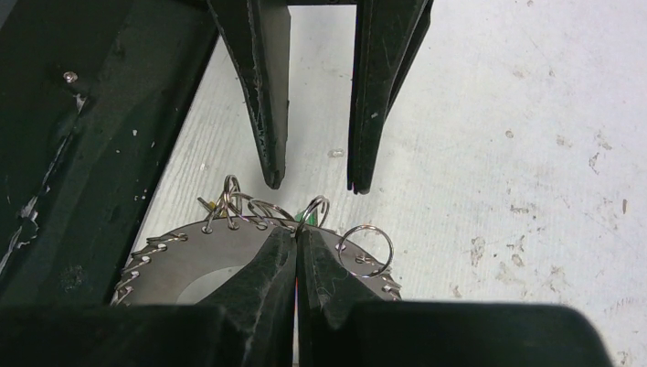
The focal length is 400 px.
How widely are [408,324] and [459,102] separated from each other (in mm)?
315

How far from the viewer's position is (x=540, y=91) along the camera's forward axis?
34.3cm

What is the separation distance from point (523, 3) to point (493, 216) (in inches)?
8.06

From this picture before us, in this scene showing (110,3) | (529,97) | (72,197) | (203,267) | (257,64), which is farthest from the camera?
(529,97)

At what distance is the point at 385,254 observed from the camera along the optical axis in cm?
27.5

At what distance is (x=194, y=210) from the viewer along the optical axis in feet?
0.842

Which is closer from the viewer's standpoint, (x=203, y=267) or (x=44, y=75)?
(x=203, y=267)

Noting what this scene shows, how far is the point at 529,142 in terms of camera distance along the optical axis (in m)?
0.326

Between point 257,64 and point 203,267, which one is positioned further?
point 203,267

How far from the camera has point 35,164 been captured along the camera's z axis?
0.242 m

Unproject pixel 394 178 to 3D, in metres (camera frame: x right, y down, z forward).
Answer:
(0.051, -0.004, 0.292)

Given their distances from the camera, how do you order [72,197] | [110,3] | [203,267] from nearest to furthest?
1. [203,267]
2. [72,197]
3. [110,3]

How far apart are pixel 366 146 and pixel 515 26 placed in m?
0.301

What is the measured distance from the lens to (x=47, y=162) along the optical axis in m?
0.244

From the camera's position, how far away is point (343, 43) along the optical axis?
0.315m

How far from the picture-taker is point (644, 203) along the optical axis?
33.3 centimetres

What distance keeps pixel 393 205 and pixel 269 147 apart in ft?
0.552

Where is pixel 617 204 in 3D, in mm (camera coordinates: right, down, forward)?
(236, 17, 327)

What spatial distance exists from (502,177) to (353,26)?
0.167 metres

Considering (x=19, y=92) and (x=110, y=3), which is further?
(x=110, y=3)

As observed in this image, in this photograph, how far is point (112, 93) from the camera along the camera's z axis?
0.872ft

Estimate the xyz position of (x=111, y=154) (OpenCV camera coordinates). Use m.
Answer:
(-0.140, -0.019, 0.255)

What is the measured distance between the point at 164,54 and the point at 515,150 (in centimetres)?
27.8
